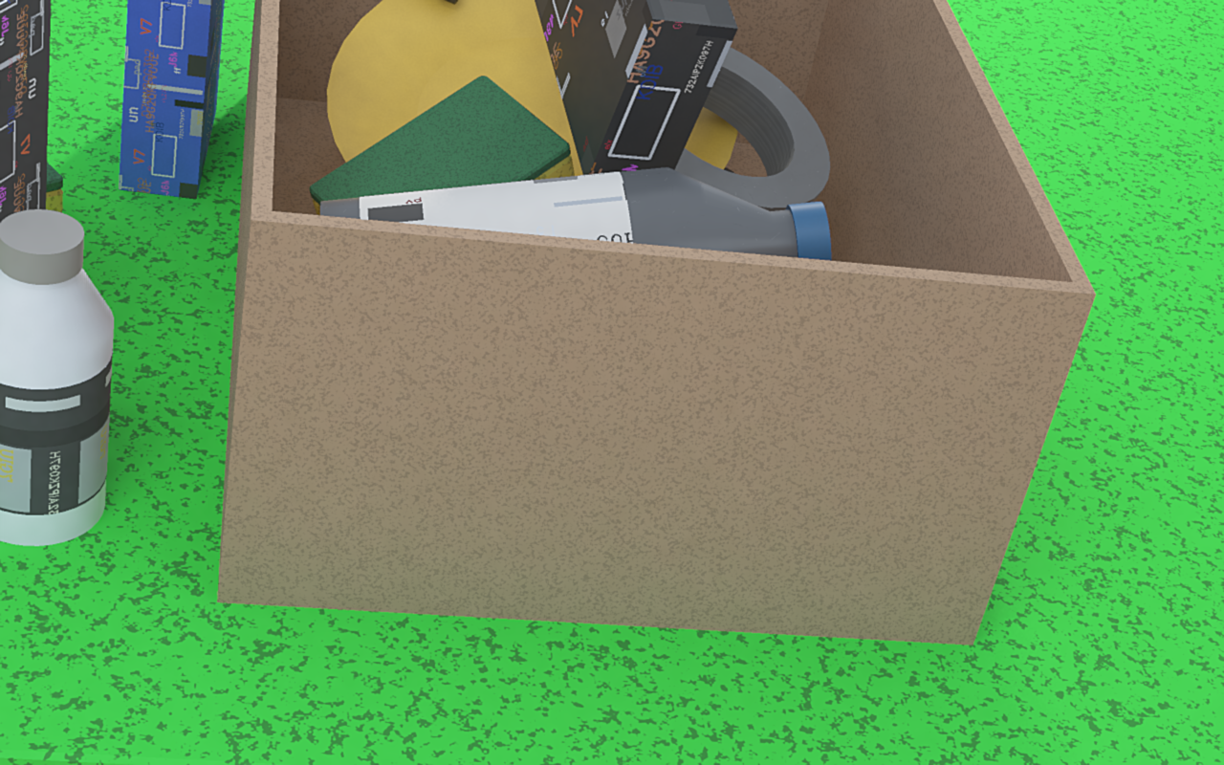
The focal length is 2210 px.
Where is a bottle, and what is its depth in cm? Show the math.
Pixel: (51, 382)
Edge pixels: (56, 211), (56, 542)
Span in pixels = 542 - 211 = 331 px
Physical span: about 13.0 cm
Depth = focal length * physical span / span in pixels = 2210 * 13.0 / 331 = 86.8 cm
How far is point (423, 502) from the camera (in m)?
0.817
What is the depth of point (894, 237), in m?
1.010
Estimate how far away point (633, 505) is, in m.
0.828
